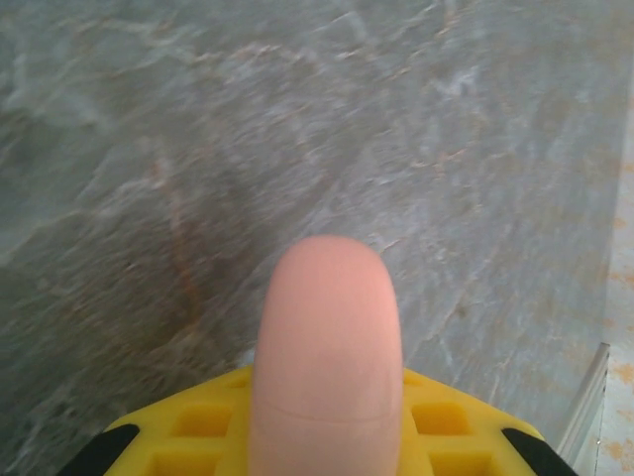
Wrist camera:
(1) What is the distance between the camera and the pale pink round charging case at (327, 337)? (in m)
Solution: About 0.056 metres
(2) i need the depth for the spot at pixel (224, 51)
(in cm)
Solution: About 8.3 centimetres
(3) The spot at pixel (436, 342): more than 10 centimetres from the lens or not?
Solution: Yes
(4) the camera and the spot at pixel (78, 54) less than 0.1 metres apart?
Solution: Yes
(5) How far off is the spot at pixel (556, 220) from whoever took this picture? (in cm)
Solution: About 27.2 centimetres
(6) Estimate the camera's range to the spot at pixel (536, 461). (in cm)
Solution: About 5.5 centimetres
